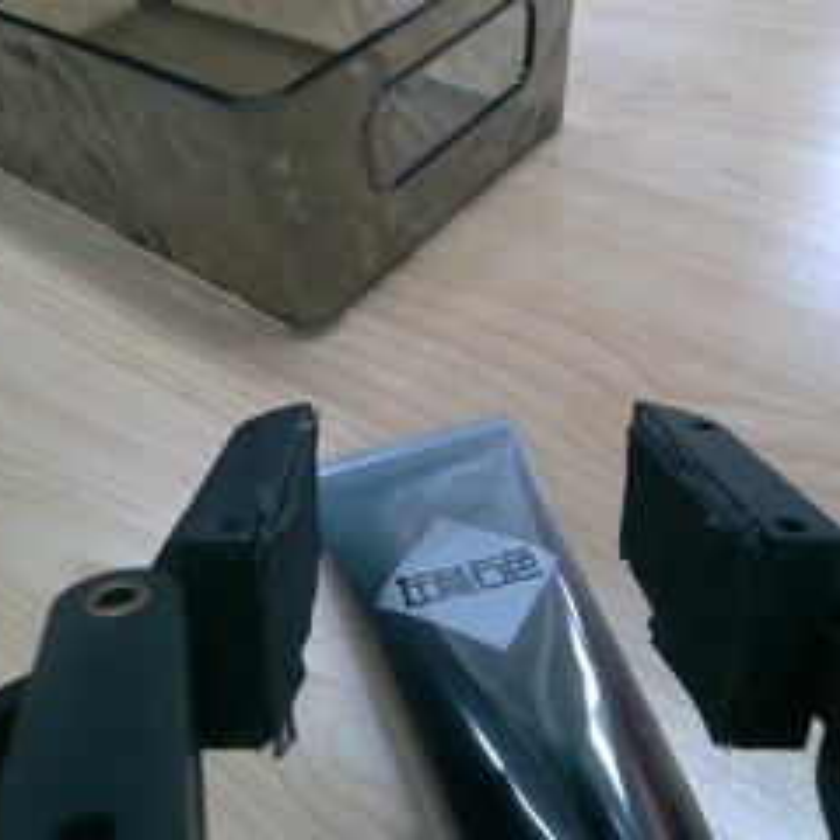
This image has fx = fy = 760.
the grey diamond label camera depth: 0.154 metres
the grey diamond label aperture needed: 0.028 metres
